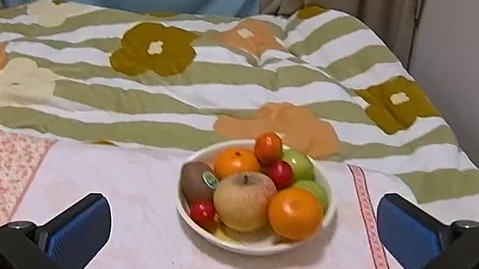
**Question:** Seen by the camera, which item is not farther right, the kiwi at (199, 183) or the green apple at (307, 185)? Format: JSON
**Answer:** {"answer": "the kiwi"}

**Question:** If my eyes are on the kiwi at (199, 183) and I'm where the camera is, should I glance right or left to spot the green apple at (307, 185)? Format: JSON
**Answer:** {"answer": "right"}

